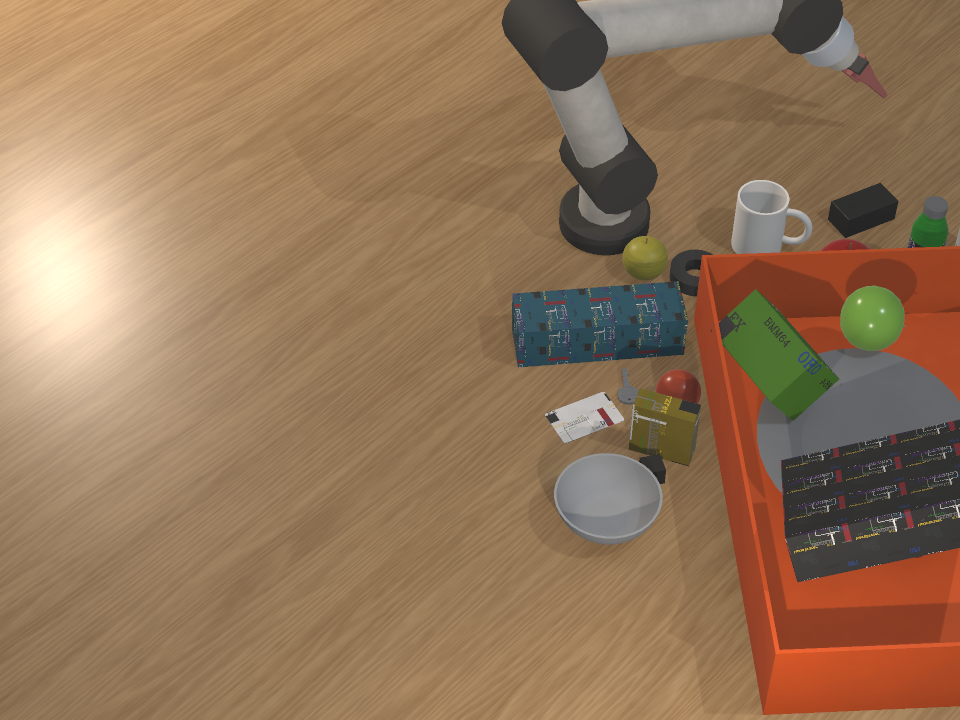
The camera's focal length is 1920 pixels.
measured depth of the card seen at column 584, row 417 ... 2.40 meters
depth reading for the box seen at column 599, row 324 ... 2.42 meters
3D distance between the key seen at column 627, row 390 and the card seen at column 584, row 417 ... 0.07 meters
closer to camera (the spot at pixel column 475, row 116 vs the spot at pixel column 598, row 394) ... The spot at pixel column 598, row 394
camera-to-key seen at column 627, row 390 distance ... 2.43 meters
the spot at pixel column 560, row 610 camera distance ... 2.20 meters
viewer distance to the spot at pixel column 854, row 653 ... 2.03 meters
